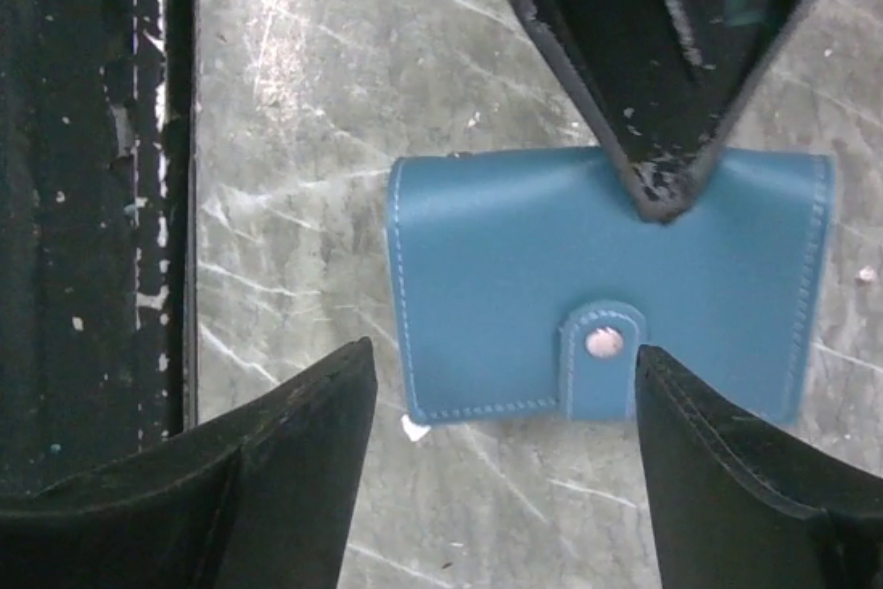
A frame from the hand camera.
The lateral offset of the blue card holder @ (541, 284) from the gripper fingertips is 0.4 in to the right.
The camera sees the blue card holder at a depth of 6.9 in.
